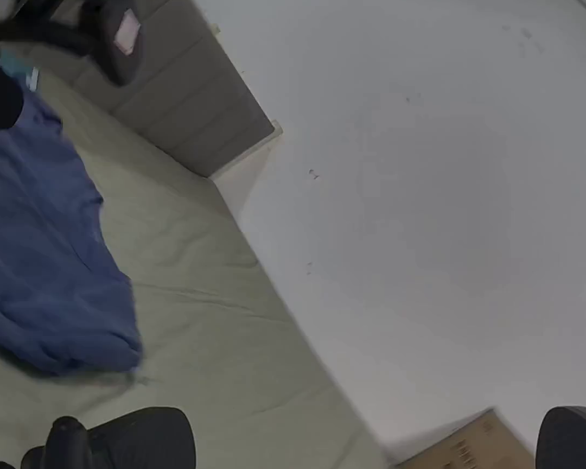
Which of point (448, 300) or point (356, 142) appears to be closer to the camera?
point (448, 300)

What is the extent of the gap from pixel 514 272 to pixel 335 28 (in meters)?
1.470

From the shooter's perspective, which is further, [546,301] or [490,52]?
[490,52]

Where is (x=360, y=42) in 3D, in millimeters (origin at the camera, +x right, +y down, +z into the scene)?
(284, -971, 1339)

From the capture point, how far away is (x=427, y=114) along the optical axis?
1.190m

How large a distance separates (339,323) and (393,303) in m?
0.225

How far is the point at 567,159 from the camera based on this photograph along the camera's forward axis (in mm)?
976

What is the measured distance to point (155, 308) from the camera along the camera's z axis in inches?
19.65

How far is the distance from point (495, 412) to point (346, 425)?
0.680m

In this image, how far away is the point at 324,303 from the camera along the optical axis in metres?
1.198

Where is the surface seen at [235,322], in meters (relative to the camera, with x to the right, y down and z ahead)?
(-0.140, 0.202, 0.703)

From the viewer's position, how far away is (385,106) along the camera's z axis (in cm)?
124.9

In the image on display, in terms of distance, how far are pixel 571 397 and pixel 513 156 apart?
1127mm

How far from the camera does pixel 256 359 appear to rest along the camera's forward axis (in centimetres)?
66.5

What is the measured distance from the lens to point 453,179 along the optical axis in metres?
1.121

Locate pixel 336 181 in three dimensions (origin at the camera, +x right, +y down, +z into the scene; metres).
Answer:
(0.175, -0.222, 1.257)

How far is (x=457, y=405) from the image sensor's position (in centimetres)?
98.2

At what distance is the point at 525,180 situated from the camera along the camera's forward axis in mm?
1028

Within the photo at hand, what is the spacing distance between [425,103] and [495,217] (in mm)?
588

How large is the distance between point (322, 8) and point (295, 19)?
0.519 ft
